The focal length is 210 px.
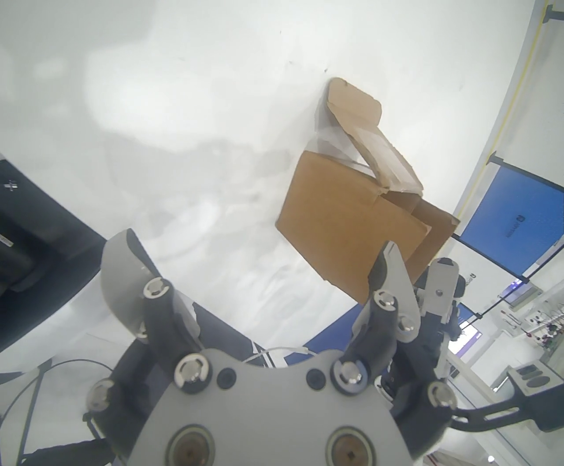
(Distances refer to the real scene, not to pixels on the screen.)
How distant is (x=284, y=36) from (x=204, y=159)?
0.093 m

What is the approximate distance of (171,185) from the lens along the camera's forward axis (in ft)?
0.479

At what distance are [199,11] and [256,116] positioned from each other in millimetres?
63

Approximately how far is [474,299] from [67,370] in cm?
523.9

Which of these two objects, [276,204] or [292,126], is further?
[276,204]

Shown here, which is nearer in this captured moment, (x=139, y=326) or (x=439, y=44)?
(x=139, y=326)

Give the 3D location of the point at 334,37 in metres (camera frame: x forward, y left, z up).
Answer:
(0.141, -0.042, 0.137)

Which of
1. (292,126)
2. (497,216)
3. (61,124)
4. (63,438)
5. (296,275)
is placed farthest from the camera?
(497,216)

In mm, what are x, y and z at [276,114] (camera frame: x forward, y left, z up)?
(155, -2, 87)

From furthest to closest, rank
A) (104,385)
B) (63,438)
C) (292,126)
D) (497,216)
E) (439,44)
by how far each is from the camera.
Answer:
1. (497,216)
2. (63,438)
3. (439,44)
4. (292,126)
5. (104,385)

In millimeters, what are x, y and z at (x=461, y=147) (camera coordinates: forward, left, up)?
(351, -329, 150)

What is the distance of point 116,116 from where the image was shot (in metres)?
0.109

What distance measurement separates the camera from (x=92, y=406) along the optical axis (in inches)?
2.41

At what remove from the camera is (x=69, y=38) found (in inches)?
3.22

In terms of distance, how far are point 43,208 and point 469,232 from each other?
13.980ft

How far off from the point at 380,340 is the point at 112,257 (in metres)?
0.113

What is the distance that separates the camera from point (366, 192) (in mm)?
140

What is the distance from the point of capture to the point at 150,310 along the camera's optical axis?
0.250ft

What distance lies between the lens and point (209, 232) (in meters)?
0.186

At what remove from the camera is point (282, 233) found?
0.216 meters

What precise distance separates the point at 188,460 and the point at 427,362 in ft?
0.277

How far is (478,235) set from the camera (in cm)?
293.6

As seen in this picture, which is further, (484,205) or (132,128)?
(484,205)
